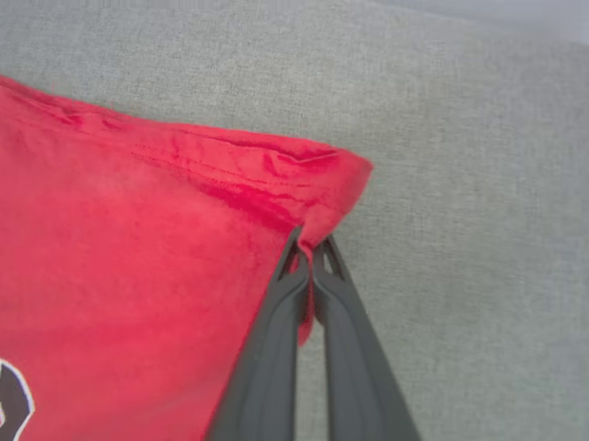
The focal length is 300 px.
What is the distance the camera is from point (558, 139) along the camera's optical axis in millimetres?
198

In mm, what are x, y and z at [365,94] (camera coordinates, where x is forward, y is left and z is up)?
(191, -46, 82)

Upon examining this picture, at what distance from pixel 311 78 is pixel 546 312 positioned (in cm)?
21.9

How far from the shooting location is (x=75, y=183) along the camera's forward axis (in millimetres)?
178

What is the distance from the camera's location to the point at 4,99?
0.598ft

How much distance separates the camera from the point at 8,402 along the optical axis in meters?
0.166

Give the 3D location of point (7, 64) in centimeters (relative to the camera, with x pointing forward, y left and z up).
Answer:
(18.5, 18.2, 9.9)

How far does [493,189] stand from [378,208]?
0.080m

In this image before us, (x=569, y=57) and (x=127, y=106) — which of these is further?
(x=569, y=57)

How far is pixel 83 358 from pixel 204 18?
22.0cm

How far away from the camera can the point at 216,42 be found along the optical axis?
19.2 cm

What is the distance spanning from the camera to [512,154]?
193mm

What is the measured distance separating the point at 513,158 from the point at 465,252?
0.074m

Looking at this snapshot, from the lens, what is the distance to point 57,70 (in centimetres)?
18.6

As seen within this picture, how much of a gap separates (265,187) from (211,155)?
0.038 metres

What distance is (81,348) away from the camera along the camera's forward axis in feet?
0.552

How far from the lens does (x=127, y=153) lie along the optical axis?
0.594 ft

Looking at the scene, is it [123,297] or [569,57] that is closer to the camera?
[123,297]

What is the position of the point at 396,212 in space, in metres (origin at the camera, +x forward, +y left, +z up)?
(0.184, -0.063, 0.005)

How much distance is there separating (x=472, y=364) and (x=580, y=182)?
0.486ft
